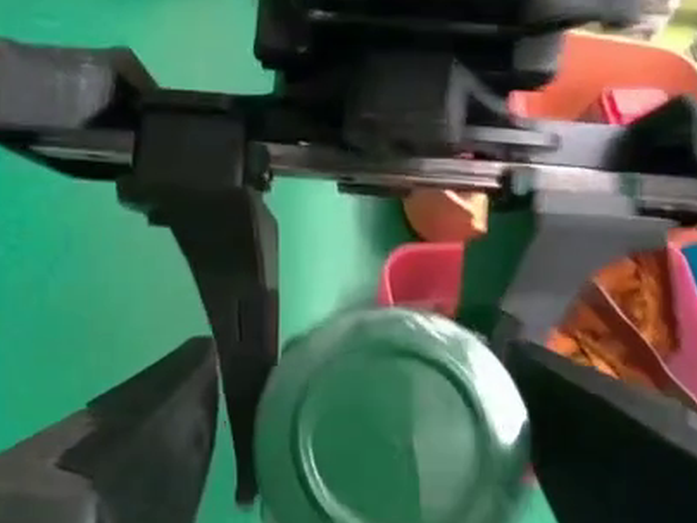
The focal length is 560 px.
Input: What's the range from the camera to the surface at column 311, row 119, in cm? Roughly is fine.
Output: Estimated at 12 centimetres.
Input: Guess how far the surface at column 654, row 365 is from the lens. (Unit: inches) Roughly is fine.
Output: 10 inches, roughly.
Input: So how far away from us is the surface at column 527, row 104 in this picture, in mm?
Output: Approximately 429 millimetres.
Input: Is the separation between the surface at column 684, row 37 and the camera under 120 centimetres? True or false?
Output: True
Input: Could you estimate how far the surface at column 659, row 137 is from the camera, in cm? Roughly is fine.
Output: It's roughly 13 centimetres from the lens.
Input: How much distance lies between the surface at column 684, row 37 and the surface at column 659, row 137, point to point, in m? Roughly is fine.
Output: About 0.50 metres apart.
